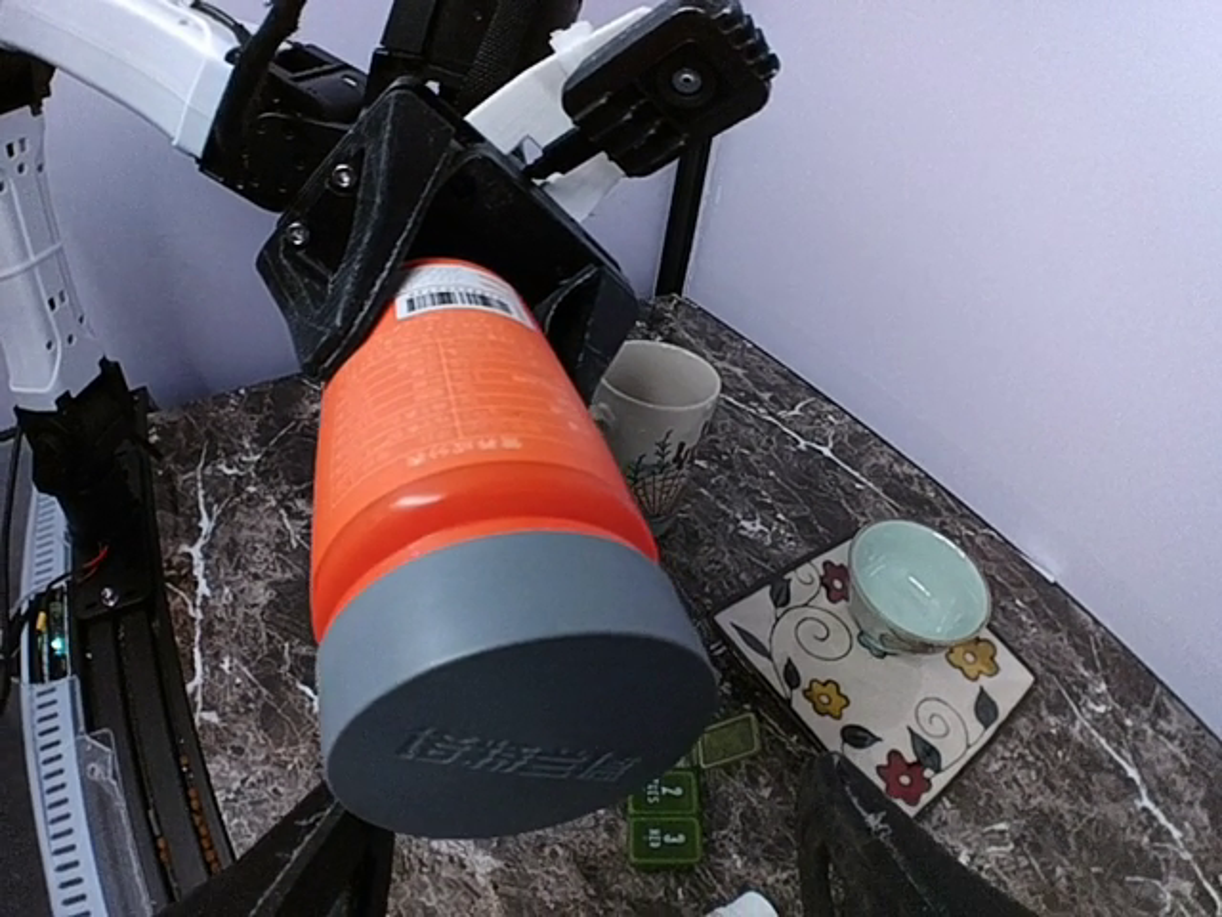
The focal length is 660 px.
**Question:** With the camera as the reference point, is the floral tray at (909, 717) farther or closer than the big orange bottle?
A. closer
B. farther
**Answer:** B

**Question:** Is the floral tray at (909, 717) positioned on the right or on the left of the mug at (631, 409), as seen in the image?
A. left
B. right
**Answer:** B

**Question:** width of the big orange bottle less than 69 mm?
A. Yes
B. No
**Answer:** A

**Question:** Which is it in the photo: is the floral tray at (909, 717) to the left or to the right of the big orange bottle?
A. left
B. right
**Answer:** B

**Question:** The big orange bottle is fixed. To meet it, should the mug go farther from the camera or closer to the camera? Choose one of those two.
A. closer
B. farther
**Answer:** A

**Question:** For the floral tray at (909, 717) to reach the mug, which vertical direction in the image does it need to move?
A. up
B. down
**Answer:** A

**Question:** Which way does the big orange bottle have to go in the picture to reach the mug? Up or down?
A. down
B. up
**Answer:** B

